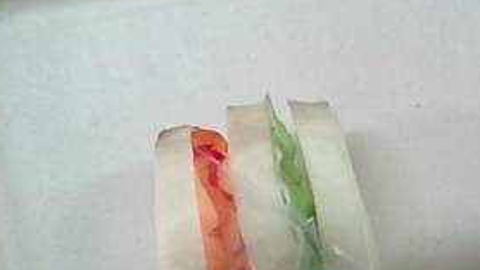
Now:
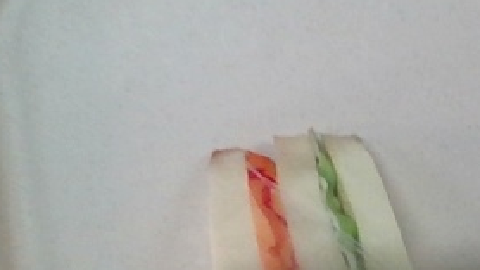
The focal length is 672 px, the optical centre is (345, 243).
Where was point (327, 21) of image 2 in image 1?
[274, 52]
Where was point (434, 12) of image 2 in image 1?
[369, 40]
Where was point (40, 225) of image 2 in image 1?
[22, 253]
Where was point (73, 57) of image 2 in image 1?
[42, 97]
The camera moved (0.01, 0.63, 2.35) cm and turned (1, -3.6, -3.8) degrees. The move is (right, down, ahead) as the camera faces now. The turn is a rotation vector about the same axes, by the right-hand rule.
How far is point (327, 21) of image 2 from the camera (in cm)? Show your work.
Match in image 1: (274, 52)
Lens distortion: small
Corrected for the turn = (274, 52) rotated by (-1, 3.6, 3.8) degrees = (329, 63)
Disparity in y = 63 - 21 = 42 px
Pixels from centre = 63 - 243 = -180 px
Depth = (focal length × move down - pixels from centre × move ahead) / disparity = (672 × 0.63 - (-180) × 2.35) / 42 = (423.36 - (-423)) / 42 = 846.36 / 42 = 20.2 cm
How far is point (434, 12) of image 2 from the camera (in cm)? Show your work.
Match in image 1: (369, 40)
Lens distortion: small
Corrected for the turn = (369, 40) rotated by (-1, 3.6, 3.8) degrees = (424, 55)
Disparity in y = 55 - 12 = 43 px
Pixels from centre = 55 - 243 = -188 px
Depth = (focal length × move down - pixels from centre × move ahead) / disparity = (672 × 0.63 - (-188) × 2.35) / 43 = (423.36 - (-441.8)) / 43 = 865.16 / 43 = 20.1 cm
